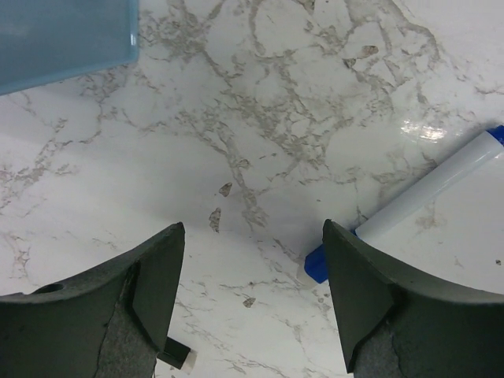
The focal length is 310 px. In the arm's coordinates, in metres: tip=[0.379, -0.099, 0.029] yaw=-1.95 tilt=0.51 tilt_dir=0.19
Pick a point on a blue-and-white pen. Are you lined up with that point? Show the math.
Blue-and-white pen: at (429, 193)
Going straight down, the gripper lands at: (261, 212)
Offset right in the picture ≈ 0.077 m
Offset up in the picture ≈ 0.021 m
Picture right, in the arm's axes = (cos(yaw), sin(yaw)) = (cos(-1.95), sin(-1.95)) = (-0.370, -0.929)
Picture up, in the arm's axes = (-sin(yaw), cos(yaw)) = (0.929, -0.370)
Move = offset right * picture right + offset up * picture up = 0.077 * (-0.370, -0.929) + 0.021 * (0.929, -0.370) = (-0.009, -0.079) m
Target = tip + move = (0.379, -0.099) + (-0.009, -0.079) = (0.370, -0.178) m
Distance to move = sqrt((-0.009)^2 + (-0.079)^2) = 0.080 m
Lined up (within 0.02 m)? 0.080 >= 0.02, so no
